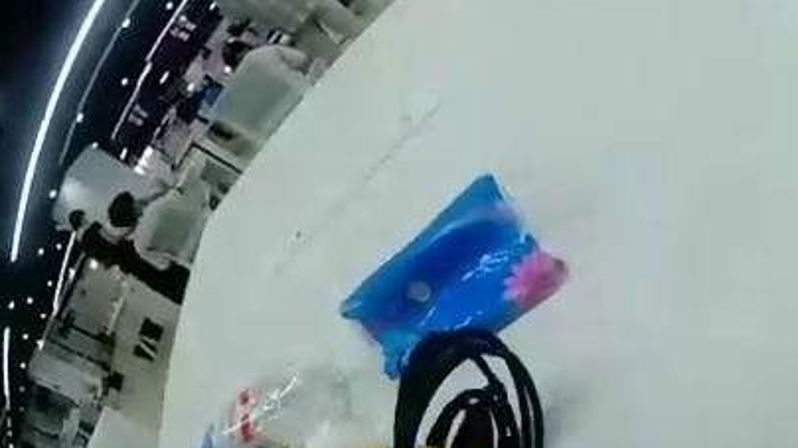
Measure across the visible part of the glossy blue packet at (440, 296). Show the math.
Real size ≈ 11.9 cm
Opposite edges: (379, 347), (525, 228)
Apparent size = √((525 - 379)² + (347 - 228)²) = 188 px
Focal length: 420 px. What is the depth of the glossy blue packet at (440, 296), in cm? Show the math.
Distance = focal length · real size / apparent size = 420 · 11.9 / 188 = 26.6 cm
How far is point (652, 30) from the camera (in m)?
0.23
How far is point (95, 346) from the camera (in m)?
4.77
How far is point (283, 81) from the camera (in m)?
2.06
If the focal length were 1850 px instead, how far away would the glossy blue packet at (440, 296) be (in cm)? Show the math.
Distance = focal length · real size / apparent size = 1850 · 11.9 / 188 = 117.1 cm
